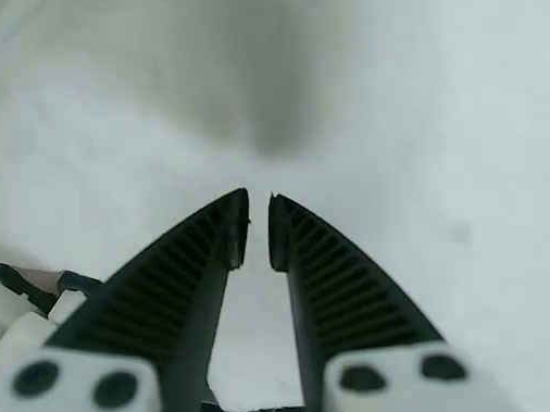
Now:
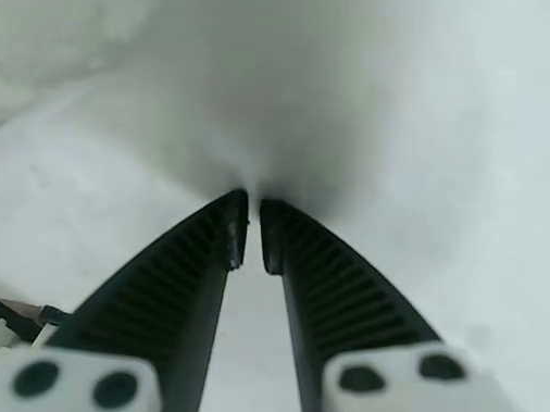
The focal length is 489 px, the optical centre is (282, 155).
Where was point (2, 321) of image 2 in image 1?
[24, 295]
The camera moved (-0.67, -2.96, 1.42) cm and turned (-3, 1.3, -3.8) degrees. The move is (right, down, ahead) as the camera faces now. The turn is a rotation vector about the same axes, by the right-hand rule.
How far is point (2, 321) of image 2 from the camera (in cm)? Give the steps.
Match in image 1: (24, 295)
Lens distortion: small
With the camera's turn undone = (24, 295) rotated by (3, -1.3, 3.8) degrees = (5, 252)
Disparity in y = 252 − 321 = -69 px
Pixels from centre = 252 − 155 = 97 px
Depth = (focal length × move down − pixels from centre × move ahead) / disparity = (489 × (-2.96) − 97 × 1.42) / (-69) = (-1447.44 − 137.74) / (-69) = -1585.18 / (-69) = 23.0 cm
